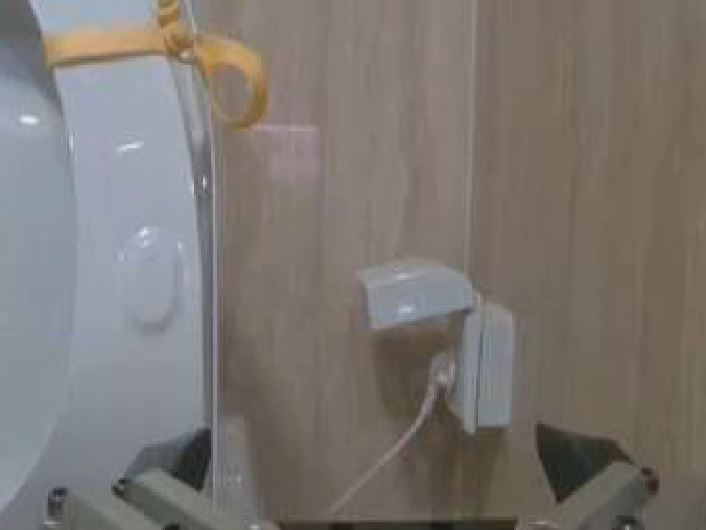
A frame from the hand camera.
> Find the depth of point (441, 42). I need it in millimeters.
822
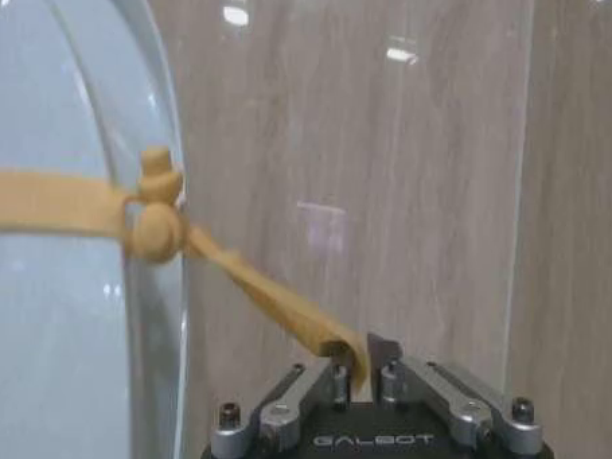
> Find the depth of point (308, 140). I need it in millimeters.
636
